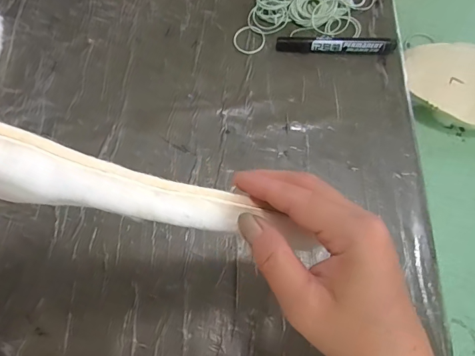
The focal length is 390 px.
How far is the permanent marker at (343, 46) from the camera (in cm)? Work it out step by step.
Opposite edges: (275, 45), (396, 46)
True span parallel to the image plane ≈ 14.9 cm
Span in pixels = √((396 - 275)² + (46 - 45)²) = 121 px
Depth = focal length · true span / span in pixels = 390 · 14.9 / 121 = 48.0 cm
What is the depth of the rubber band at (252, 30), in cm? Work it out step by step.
Opposite edges: (232, 40), (265, 40)
True span parallel to the image plane ≈ 4.2 cm
Span in pixels = 265 - 232 = 33 px
Depth = focal length · true span / span in pixels = 390 · 4.2 / 33 = 49.6 cm
